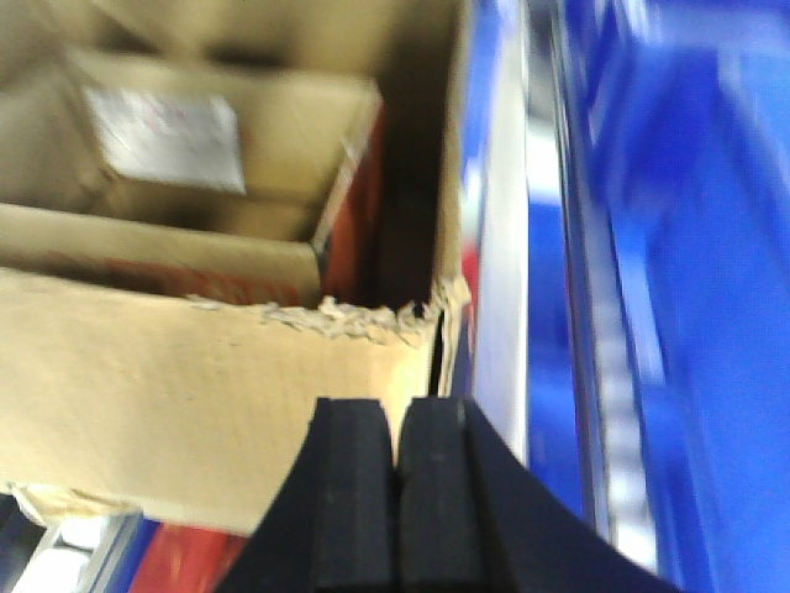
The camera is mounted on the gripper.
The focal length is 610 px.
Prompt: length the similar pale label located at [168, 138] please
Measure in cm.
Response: Roughly 10.7 centimetres

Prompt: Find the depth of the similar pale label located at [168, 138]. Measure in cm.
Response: Roughly 43.8 centimetres

